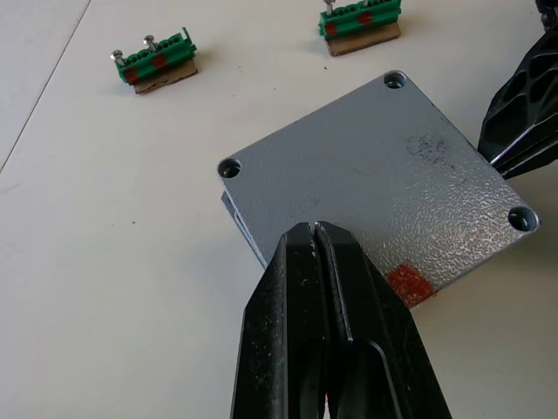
how far away is the surface at column 25, row 263 from the camera in this shot
Options: 11.3cm | 41.4cm | 26.9cm | 17.5cm
Answer:
17.5cm
Please compute the straight-line distance between the surface at column 297, row 81 and the surface at column 40, row 44.
Options: 54.1cm | 31.4cm | 18.2cm | 93.3cm
Answer:
18.2cm
Is the surface at column 64, row 230 more than 10cm from where the picture was taken?
Options: No | Yes
Answer:
Yes
Check which of the surface at column 493, row 197 and the surface at column 50, row 183 is farther from the camera.
Options: the surface at column 493, row 197 | the surface at column 50, row 183
Answer:
the surface at column 50, row 183
What distance separates the surface at column 50, row 183 from the surface at column 493, row 197?
Options: 21.4cm | 14.5cm
Answer:
21.4cm
Checking: how far is the surface at column 40, row 44 from my camera right now?
Options: 81.9cm | 12.4cm | 23.3cm | 43.7cm
Answer:
23.3cm
